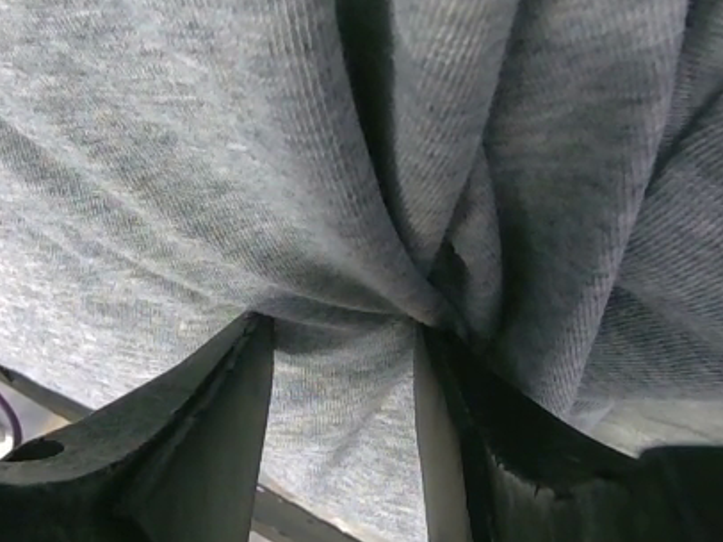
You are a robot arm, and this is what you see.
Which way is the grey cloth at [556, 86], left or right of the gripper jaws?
right

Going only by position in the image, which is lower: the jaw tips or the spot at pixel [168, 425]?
the spot at pixel [168, 425]

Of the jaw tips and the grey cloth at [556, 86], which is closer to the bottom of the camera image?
the jaw tips

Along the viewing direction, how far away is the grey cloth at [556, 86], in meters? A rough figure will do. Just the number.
0.08

